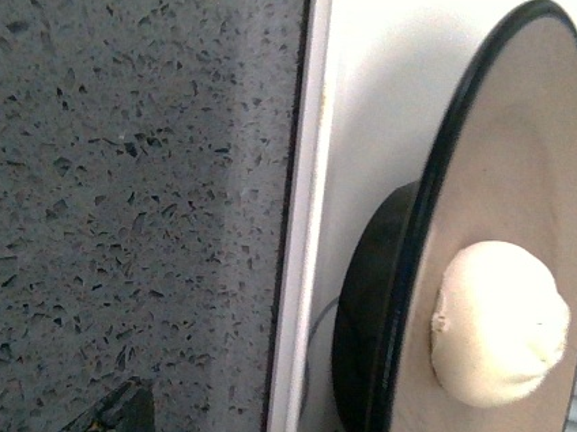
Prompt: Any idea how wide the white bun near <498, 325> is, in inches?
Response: 1.7 in

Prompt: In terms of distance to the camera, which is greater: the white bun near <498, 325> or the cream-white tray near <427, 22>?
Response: the cream-white tray

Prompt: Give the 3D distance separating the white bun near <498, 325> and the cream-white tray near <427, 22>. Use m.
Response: 0.119 m

